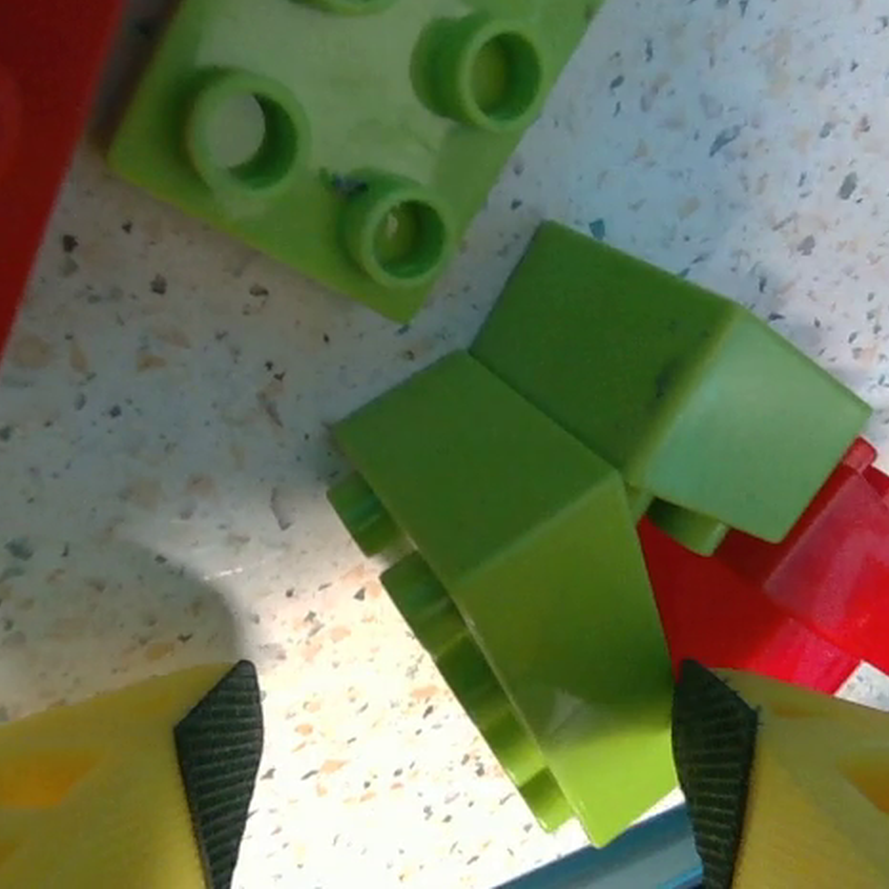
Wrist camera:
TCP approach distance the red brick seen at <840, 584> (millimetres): 14
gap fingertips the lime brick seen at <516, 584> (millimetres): 32
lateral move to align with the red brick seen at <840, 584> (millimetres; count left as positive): -51
